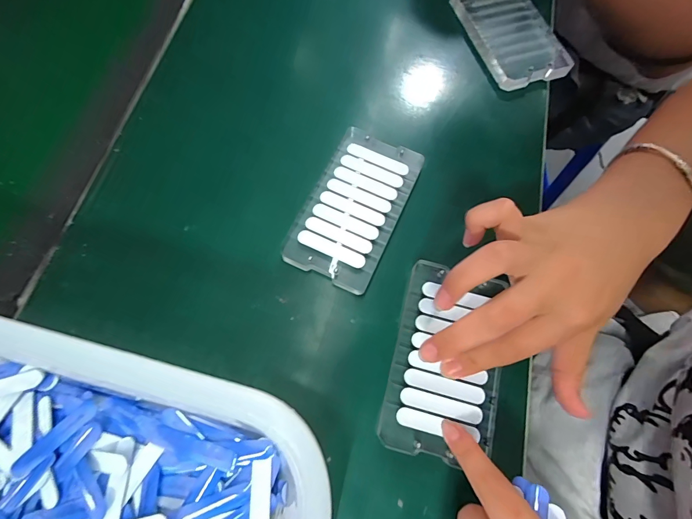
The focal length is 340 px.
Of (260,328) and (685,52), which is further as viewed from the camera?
(685,52)

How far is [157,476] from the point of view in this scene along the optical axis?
18.6 centimetres

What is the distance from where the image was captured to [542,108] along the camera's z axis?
31.2 cm

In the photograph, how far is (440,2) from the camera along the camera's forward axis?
336 mm

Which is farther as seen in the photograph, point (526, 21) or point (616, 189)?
point (526, 21)

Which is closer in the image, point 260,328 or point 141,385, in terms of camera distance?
point 141,385

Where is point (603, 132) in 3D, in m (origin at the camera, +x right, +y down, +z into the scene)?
(0.428, -0.211, 0.568)

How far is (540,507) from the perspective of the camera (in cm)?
17.0

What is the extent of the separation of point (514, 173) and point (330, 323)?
0.197m

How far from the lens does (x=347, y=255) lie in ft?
0.804

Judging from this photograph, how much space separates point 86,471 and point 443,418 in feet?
0.672

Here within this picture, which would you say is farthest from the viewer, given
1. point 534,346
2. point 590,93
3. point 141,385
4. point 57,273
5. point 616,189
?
point 590,93

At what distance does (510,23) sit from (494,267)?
11.10 inches

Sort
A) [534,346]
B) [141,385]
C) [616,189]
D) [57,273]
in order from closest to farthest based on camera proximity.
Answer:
[141,385] < [534,346] < [616,189] < [57,273]

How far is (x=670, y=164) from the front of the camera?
0.218m

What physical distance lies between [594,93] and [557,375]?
0.513 m

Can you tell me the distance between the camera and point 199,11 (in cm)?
32.7

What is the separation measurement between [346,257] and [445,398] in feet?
0.370

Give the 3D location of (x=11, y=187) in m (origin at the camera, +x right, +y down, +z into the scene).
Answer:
(-0.263, -0.057, 0.268)

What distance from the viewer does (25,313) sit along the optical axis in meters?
0.231

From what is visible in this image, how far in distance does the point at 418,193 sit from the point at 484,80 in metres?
0.131

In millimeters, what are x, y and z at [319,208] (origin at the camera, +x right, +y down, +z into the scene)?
(-20, -38, 256)

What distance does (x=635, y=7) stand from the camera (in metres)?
0.337
